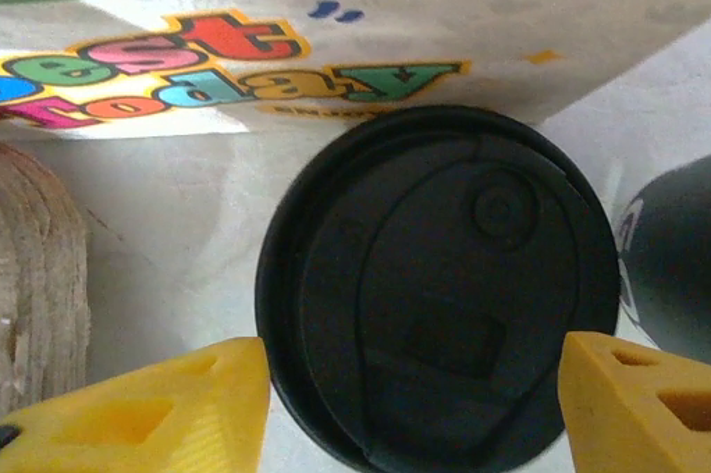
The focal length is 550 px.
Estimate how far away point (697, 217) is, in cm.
12.3
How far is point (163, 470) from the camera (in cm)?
5.7
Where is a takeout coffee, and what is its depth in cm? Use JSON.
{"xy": [437, 284], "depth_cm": 11.4}
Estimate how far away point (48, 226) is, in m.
0.140
